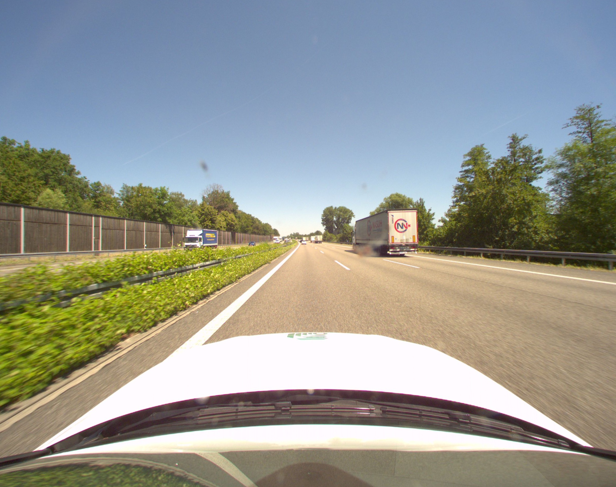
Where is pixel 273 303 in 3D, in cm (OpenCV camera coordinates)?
(-87, 145, 612)

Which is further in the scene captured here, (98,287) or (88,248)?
(88,248)

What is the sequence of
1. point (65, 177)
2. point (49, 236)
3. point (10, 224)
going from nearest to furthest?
point (10, 224) < point (49, 236) < point (65, 177)

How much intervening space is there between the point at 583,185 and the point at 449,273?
12.4 meters

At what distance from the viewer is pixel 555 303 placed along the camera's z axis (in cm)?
570

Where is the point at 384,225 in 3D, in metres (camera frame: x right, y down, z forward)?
(6.77, -1.57, 22.08)

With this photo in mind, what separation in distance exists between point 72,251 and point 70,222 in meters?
3.00

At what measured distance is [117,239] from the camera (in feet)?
104

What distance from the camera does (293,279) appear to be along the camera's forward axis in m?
9.96

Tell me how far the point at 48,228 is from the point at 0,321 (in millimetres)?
28848

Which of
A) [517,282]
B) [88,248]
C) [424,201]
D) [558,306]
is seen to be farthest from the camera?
[424,201]

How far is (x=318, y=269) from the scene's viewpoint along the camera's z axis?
43.8ft

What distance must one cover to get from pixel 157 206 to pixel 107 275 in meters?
42.8

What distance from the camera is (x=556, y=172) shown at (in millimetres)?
16887

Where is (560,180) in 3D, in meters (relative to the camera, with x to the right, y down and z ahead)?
(15.88, -3.94, 15.82)

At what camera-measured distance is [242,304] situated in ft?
19.8

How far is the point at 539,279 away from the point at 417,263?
23.6 feet

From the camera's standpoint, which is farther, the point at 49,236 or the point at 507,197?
the point at 49,236

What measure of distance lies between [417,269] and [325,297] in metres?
7.41

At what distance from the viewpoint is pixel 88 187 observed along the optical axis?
183 ft

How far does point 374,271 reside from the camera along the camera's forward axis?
470 inches

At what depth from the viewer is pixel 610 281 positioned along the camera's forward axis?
8416 mm
